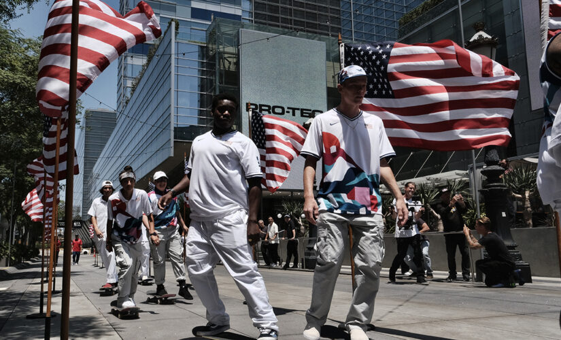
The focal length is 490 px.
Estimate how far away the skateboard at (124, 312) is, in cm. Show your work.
Edges: (110, 312), (139, 312)
Real span ≈ 33.2 cm
Span in pixels = 139 - 110 = 29 px
Depth = focal length × real span / span in pixels = 490 × 33.2 / 29 = 561.0 cm
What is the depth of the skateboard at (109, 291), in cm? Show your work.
Edges: (99, 291), (117, 291)
Real span ≈ 33.6 cm
Span in pixels = 117 - 99 = 18 px
Depth = focal length × real span / span in pixels = 490 × 33.6 / 18 = 914.7 cm
